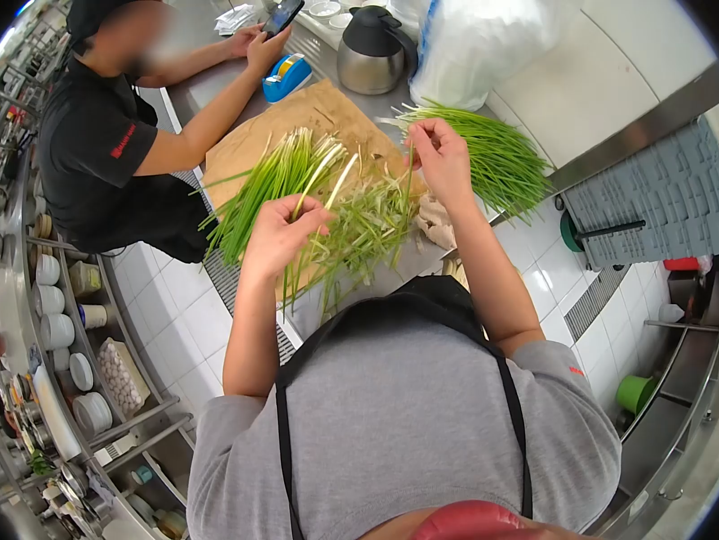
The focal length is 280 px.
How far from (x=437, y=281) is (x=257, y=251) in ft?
1.072

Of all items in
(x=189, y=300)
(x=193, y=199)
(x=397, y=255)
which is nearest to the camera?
(x=397, y=255)

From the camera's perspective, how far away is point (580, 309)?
1378 millimetres

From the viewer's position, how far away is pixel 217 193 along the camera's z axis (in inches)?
18.68

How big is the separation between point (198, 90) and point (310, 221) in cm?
59.4

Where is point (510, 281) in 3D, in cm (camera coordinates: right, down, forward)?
(18.4, 1.3, 30.1)

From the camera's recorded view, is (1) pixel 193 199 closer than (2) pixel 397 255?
No

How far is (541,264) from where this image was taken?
143.6 cm

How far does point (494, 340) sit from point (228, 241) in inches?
17.67

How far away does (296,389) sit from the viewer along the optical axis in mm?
215

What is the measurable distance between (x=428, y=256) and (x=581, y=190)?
4.303ft

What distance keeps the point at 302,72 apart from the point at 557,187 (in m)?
0.586

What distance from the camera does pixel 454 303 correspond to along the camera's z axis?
0.471 meters

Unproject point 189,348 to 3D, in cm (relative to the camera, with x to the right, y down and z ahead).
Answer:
(-98.3, 45.0, 133.6)

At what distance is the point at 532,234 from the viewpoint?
137.7 cm

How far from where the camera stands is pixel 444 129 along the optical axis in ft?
0.905

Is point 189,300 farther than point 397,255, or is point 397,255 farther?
point 189,300

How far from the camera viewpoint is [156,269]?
1366mm

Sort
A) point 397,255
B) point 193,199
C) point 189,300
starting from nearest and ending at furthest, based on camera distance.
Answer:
point 397,255, point 193,199, point 189,300

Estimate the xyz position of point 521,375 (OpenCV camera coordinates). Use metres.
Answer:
(0.140, 0.089, 0.196)

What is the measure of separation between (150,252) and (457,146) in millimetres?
1806

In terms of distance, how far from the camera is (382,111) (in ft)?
1.742
